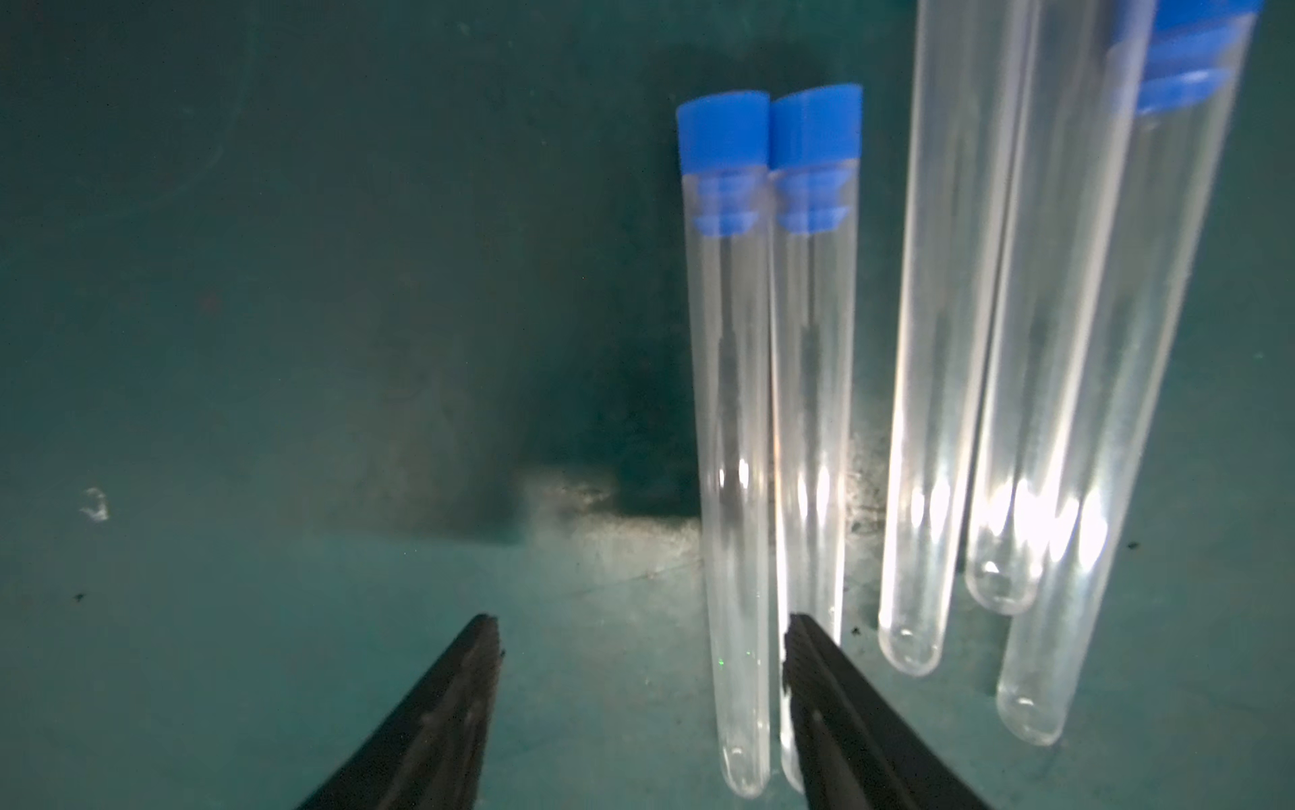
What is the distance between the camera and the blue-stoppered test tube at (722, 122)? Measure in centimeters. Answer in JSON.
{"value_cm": 8}

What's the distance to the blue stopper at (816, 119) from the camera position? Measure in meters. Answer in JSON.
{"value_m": 0.07}

